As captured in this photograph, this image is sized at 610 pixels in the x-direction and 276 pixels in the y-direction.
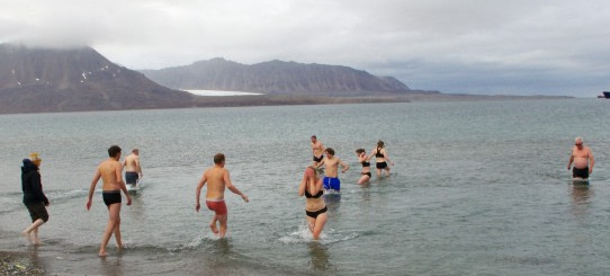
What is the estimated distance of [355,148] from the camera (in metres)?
52.4

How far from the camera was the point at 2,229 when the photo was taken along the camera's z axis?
1663 cm

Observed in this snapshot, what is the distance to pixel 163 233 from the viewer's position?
51.9ft

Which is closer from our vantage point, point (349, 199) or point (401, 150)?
point (349, 199)

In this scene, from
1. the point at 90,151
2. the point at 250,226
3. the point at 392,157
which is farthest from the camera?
the point at 90,151

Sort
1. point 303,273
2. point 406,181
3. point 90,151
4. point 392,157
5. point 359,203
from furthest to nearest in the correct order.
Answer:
point 90,151
point 392,157
point 406,181
point 359,203
point 303,273

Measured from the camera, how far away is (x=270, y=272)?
1184 centimetres

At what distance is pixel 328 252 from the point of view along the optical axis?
13335mm

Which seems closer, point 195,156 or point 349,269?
point 349,269

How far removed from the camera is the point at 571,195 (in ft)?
69.1

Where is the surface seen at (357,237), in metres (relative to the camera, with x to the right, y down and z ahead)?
(1.22, 2.30, 14.98)

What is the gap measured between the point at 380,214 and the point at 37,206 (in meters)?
9.00

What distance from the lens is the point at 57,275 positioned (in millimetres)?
11326

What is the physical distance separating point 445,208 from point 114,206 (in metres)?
10.1

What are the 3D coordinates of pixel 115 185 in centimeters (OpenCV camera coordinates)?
(-364, 91, 1246)

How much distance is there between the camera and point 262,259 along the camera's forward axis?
42.1ft

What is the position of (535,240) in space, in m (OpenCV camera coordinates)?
(5.20, 2.32, 14.54)

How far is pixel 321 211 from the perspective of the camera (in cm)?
1377

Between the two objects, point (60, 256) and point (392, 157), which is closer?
point (60, 256)

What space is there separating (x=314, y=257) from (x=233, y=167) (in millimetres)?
22893

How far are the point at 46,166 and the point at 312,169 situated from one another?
1143 inches

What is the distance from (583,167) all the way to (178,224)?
1468 cm

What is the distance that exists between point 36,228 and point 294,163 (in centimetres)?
2222
